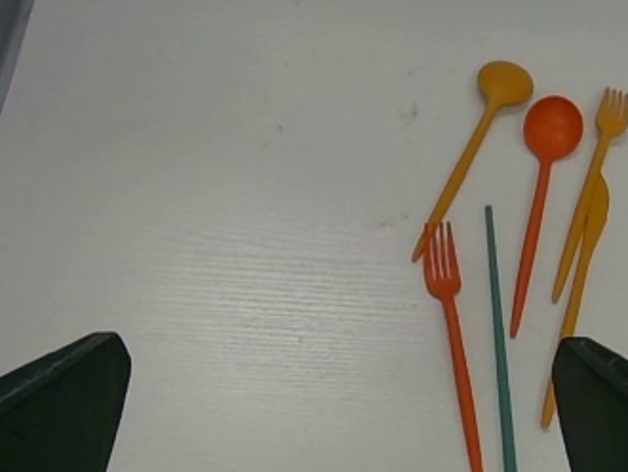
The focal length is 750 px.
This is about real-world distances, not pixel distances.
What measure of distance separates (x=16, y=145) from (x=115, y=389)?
0.419 m

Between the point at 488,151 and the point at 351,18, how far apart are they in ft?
0.483

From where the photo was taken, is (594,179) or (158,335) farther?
(594,179)

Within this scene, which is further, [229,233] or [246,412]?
[229,233]

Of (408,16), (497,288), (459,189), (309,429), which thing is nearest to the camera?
(309,429)

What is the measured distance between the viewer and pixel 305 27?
21.95 inches

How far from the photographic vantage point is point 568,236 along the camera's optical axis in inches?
19.08

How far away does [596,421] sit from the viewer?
12.0 cm

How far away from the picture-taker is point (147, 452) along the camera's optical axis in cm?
43.4

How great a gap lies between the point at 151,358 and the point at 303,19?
272 millimetres

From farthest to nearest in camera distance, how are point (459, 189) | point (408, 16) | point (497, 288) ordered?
1. point (408, 16)
2. point (459, 189)
3. point (497, 288)

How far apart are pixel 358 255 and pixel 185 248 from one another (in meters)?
0.112

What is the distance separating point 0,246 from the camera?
0.490m

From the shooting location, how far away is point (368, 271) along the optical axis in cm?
47.7

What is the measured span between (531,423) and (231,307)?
19.8 cm

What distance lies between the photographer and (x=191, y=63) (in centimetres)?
54.5

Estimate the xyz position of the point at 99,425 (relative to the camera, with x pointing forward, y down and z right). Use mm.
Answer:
(137, 35, -39)

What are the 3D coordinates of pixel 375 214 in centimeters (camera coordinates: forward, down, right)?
(49.4, -1.4, 4.2)

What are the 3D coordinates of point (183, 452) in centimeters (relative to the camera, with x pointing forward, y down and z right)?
(43.3, 12.6, -7.5)

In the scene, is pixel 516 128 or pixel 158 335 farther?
pixel 516 128

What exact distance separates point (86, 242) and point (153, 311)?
0.066 metres

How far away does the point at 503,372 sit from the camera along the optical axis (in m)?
0.447

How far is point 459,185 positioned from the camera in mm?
500
